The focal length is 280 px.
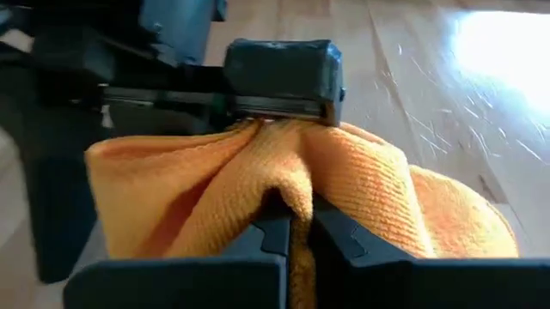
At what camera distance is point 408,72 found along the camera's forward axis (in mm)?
258

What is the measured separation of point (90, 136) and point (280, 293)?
0.14 meters

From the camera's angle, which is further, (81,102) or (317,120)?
(81,102)

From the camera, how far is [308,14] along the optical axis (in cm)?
33.1

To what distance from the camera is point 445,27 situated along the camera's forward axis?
0.33 meters

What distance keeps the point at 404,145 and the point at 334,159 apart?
0.12 metres

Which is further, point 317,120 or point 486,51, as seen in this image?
point 486,51

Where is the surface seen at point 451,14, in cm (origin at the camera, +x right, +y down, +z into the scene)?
(22.4, -18.0, 34.9)

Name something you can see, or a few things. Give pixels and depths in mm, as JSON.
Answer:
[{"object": "soft orange-yellow microfiber cloth", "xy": [361, 184], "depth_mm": 95}]

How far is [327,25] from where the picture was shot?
31.5cm

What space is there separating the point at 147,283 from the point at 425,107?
24.3 cm

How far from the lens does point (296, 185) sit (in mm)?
87

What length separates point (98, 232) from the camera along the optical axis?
14.9cm

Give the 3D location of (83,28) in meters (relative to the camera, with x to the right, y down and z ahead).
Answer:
(-0.073, -0.048, 0.104)

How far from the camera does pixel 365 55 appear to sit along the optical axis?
0.28 metres

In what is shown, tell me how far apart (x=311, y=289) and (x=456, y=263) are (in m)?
0.05

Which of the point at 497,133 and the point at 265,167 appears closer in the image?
the point at 265,167

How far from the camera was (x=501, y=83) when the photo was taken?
252mm
